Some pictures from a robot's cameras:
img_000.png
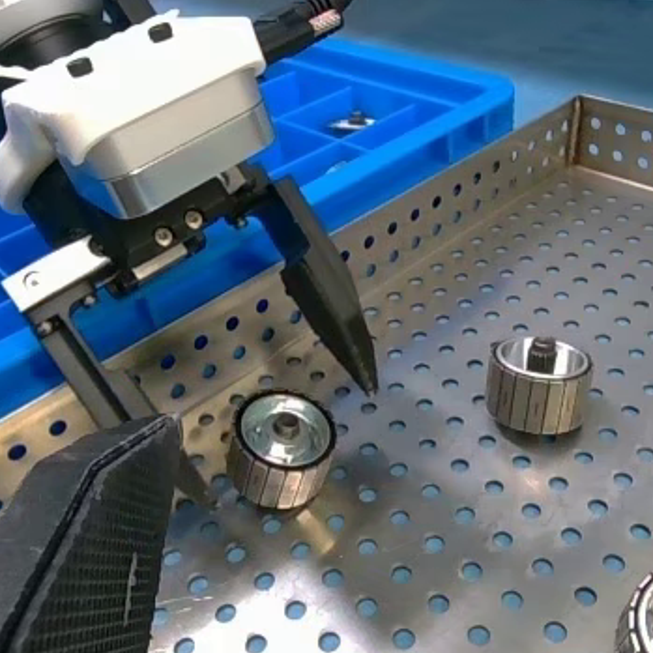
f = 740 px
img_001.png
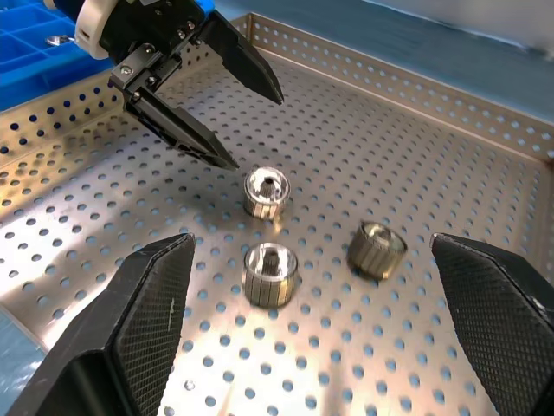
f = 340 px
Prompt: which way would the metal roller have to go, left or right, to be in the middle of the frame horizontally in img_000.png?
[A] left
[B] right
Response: A

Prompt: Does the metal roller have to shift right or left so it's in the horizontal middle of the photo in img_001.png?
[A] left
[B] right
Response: A

